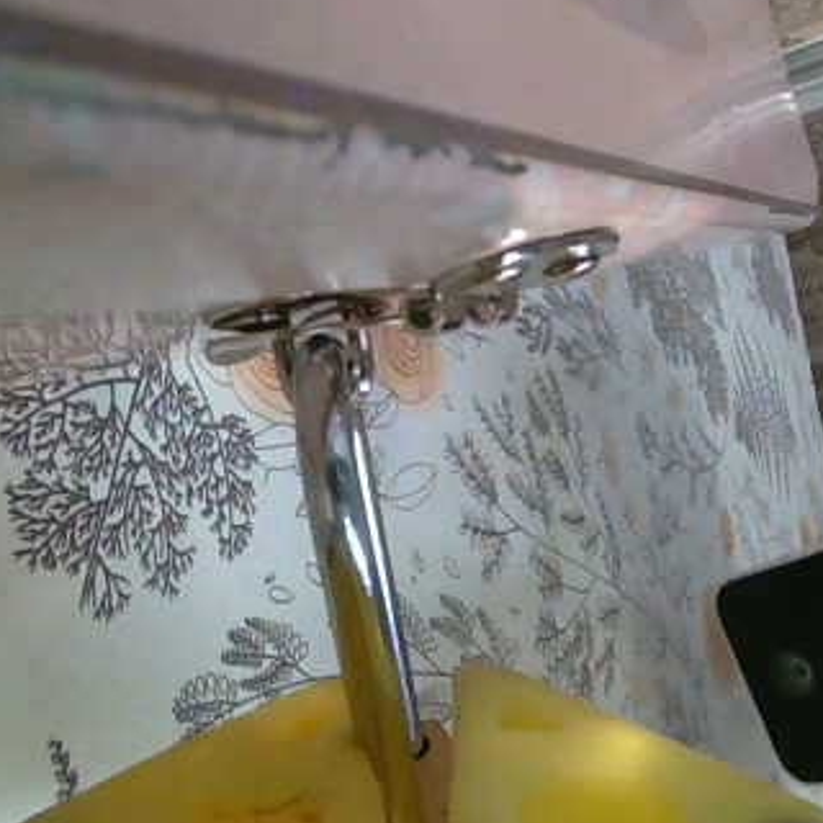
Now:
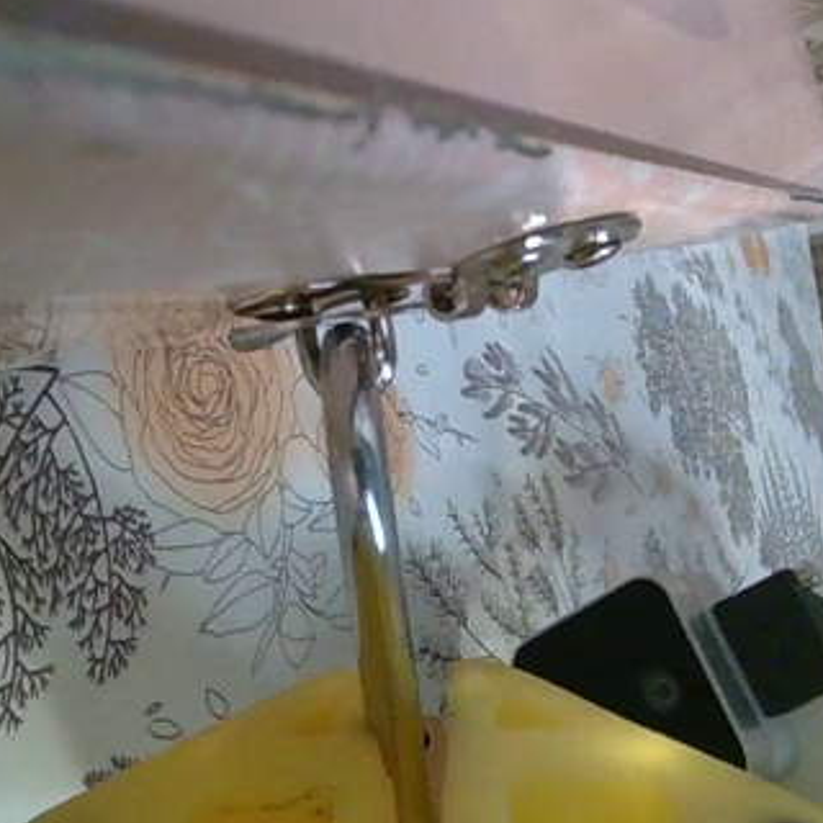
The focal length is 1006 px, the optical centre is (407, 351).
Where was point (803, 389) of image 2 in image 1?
[766, 276]
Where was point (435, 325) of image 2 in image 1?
hidden
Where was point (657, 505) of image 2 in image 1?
[644, 391]
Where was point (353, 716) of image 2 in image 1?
on the gripper
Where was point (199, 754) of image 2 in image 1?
on the gripper
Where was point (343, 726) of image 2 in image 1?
on the gripper
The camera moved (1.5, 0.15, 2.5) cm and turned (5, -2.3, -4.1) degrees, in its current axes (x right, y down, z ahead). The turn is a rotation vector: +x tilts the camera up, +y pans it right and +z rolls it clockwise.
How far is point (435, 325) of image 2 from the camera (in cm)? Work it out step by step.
Match in image 1: hidden, so can't triangulate
Estimated depth ≈ 22.1 cm
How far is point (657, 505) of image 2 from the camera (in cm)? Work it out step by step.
Match in image 1: (644, 391)
Lens distortion: small
With the camera's turn undone = (644, 391) rotated by (-5, 2.3, 4.1) degrees = (682, 499)
Disparity in x = 682 − 657 = 25 px
Pixels from centre = 682 − 407 = 275 px
Depth = (focal length × move right − pixels from centre × move ahead) ÷ disparity = (1006 × 1.5 − 275 × 2.5) ÷ 25 = (1509 − 687.5) ÷ 25 = 821.5 ÷ 25 = 32.9 cm
